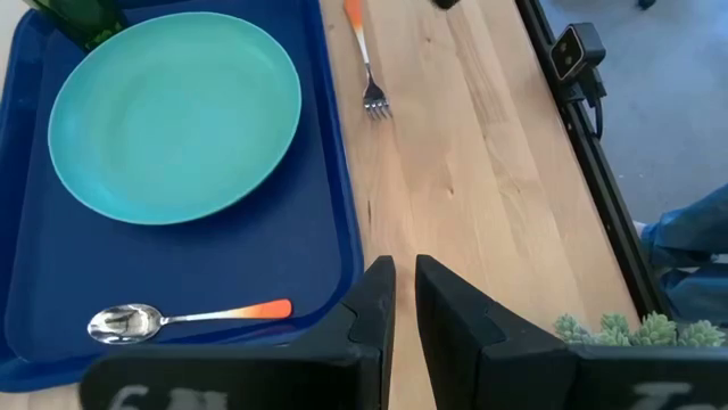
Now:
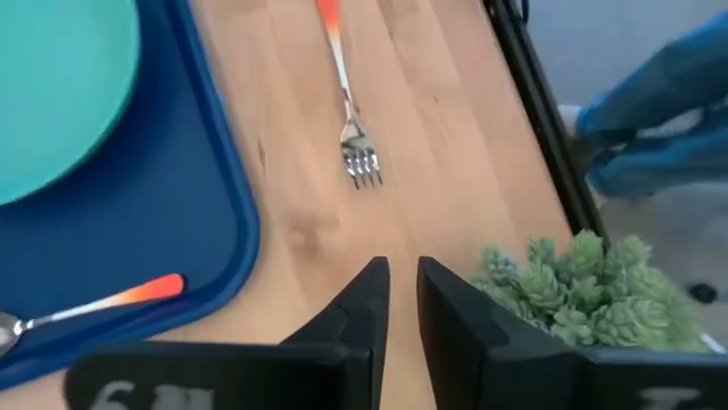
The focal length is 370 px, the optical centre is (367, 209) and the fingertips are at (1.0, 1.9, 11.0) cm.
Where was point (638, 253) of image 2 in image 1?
[711, 336]
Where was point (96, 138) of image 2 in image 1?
[257, 182]
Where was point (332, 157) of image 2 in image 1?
[426, 226]
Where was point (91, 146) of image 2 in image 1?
[251, 188]
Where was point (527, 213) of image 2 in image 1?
[597, 298]
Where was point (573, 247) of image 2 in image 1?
[646, 324]
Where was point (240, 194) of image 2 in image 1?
[351, 239]
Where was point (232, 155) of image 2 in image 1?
[348, 210]
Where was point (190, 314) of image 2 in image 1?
[290, 335]
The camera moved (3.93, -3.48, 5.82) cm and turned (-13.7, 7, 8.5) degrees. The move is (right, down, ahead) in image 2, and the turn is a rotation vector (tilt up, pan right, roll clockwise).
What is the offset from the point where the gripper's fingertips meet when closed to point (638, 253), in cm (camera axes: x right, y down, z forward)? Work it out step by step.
Same point in image 1: (711, 336)
Lens distortion: small
Corrected for the turn = (711, 336) rotated by (13.7, -7, -8.5) degrees = (632, 194)
Shift in y = 194 - 253 = -59 px
Pixels from centre = 194 - 209 = -15 px
Depth = (focal length × move down - pixels from centre × move ahead) / shift = (370 × (-3.48) - (-15) × 5.82) / (-59) = (-1287.6 - (-87.3)) / (-59) = -1200.3 / (-59) = 20.3 cm
Right of the camera ≈ 15.1 cm
Down from the camera ≈ 2.5 cm
From the fingertips = (right, down, depth) - fingertips = (15.1, 2.5, 20.3) - (1.0, 1.9, 11.0) = (14.1, 0.6, 9.3) cm
Between the fingers? no
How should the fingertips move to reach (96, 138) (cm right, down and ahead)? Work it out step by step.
Same point in image 1: (257, 182)
Lens distortion: small
Corrected for the turn = (257, 182) rotated by (13.7, -7, -8.5) degrees = (190, 109)
Shift in x = 190 - 96 = 94 px
Pixels from centre = 190 - 367 = -177 px
Depth = (focal length × move right - pixels from centre × move ahead) / shift = (370 × 3.93 - (-177) × 5.82) / 94 = (1454.1 - (-1030.14)) / 94 = 2484.24 / 94 = 26.4 cm
Right of the camera ≈ -19.6 cm
Down from the camera ≈ -5.1 cm
From the fingertips = (right, down, depth) - fingertips = (-19.6, -5.1, 26.4) - (1.0, 1.9, 11.0) = (-20.6, -7.0, 15.4) cm
Between the fingers? no
